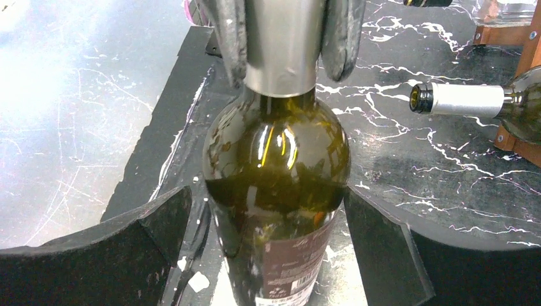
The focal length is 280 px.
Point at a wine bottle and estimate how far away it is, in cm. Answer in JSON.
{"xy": [277, 164], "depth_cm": 10.4}
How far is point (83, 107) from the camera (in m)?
0.399
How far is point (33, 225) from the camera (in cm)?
33.1
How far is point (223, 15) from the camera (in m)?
0.076
